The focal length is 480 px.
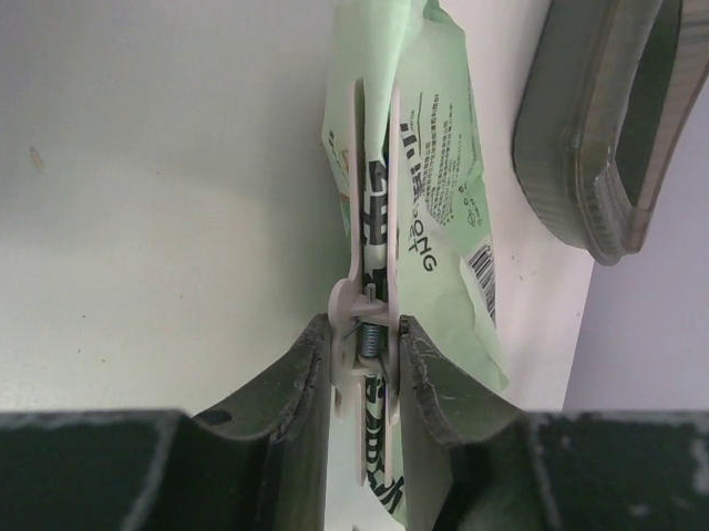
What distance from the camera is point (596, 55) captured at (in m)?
0.363

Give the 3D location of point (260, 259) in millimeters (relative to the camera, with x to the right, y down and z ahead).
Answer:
(-44, -3, 229)

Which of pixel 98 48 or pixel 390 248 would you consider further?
pixel 98 48

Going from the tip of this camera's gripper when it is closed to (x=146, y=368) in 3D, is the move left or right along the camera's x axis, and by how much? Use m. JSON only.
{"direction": "left", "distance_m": 0.088}

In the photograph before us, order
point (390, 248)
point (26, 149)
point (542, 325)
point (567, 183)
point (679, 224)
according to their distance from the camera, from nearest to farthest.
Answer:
point (390, 248)
point (26, 149)
point (567, 183)
point (542, 325)
point (679, 224)

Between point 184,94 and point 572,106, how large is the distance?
29.5 cm

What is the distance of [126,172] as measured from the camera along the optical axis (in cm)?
17.7

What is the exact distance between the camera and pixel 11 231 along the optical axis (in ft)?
0.503

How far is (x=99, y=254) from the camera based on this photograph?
174mm

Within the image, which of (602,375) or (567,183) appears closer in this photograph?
(567,183)

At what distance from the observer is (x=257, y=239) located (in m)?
0.227

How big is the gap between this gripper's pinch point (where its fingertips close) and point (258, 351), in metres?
0.105

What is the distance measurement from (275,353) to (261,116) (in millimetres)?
117

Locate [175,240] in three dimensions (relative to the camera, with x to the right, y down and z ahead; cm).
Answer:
(-7.2, -1.0, 19.6)

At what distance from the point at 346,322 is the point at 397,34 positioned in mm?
75

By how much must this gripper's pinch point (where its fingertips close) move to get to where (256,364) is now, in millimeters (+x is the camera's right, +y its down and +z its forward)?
(-52, 31, 89)

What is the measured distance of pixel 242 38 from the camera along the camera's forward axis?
203 mm

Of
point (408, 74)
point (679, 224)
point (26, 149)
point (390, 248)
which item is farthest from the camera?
point (679, 224)

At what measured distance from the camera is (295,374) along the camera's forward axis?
9.5 centimetres

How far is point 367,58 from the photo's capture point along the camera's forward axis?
0.372 feet

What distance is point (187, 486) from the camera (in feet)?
0.111

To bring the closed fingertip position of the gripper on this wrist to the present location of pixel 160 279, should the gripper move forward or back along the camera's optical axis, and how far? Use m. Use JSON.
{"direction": "forward", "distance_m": 0.044}

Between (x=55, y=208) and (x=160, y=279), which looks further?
(x=160, y=279)

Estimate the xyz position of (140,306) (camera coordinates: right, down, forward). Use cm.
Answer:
(-8.4, 1.6, 18.9)

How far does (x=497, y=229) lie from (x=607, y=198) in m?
0.095

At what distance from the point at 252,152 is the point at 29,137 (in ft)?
0.280

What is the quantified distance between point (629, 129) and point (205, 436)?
24.69 inches
